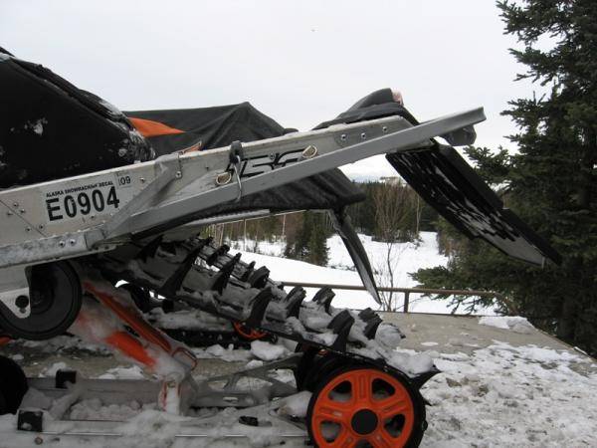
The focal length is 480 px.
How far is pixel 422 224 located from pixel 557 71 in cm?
2873

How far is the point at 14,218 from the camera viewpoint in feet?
8.52

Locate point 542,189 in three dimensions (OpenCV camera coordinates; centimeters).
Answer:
(478, -67, 934)

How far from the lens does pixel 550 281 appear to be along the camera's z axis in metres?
9.89

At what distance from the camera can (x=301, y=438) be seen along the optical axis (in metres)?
2.91

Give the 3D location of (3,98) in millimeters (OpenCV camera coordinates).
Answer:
(-1673, -714, 2709)

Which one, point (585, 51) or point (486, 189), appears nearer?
point (486, 189)

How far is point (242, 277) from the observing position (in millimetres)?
4613

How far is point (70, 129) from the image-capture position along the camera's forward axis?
9.24 ft

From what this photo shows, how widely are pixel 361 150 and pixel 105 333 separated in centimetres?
194

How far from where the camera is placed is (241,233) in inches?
1714

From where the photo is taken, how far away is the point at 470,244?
1426 centimetres

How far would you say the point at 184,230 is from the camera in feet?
11.1

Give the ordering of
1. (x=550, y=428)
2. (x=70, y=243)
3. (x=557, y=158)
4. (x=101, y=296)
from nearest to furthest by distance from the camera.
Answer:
(x=70, y=243), (x=101, y=296), (x=550, y=428), (x=557, y=158)

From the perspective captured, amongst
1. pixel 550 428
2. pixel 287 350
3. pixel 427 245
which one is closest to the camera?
pixel 550 428

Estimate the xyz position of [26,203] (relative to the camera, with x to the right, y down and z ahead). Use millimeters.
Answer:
(-1484, -111, 2605)

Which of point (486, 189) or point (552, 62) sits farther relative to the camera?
point (552, 62)

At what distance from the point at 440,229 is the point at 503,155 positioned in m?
2.27

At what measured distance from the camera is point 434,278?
35.4 ft

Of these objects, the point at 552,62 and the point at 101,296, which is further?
the point at 552,62

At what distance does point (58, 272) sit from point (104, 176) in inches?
24.8

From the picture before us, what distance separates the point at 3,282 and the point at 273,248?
44.6m

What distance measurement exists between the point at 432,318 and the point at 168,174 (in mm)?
5719
